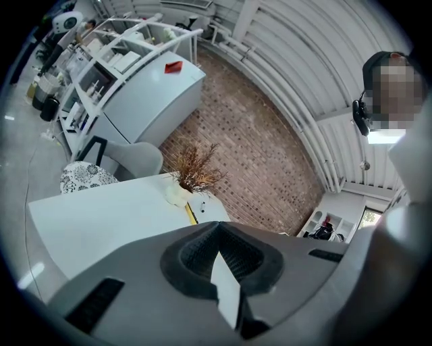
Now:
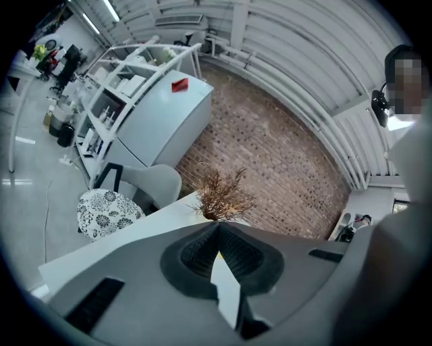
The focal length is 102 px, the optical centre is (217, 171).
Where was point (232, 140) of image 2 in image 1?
[217, 128]
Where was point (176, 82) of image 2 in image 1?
[170, 64]
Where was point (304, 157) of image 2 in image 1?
[283, 154]
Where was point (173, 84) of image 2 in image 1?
[166, 65]
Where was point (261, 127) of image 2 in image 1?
[247, 120]
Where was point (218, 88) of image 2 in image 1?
[211, 76]
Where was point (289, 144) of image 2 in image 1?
[270, 140]
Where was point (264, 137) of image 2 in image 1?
[248, 129]
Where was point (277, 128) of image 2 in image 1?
[261, 122]
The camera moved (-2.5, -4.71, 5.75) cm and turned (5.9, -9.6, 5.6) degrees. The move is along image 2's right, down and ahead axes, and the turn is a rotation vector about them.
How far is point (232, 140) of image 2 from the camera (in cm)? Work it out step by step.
In image 1: (217, 128)
Lens distortion: small
Without the rotation = (217, 128) rotated by (-5.9, 9.6, -5.6) degrees = (230, 139)
Disparity in x = 230 - 232 = -2 px, too small to triangulate
Depth ≈ 135.2 cm
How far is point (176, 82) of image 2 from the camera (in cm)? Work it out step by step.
In image 1: (170, 64)
Lens distortion: too large to triangulate
Depth ≈ 70.0 cm
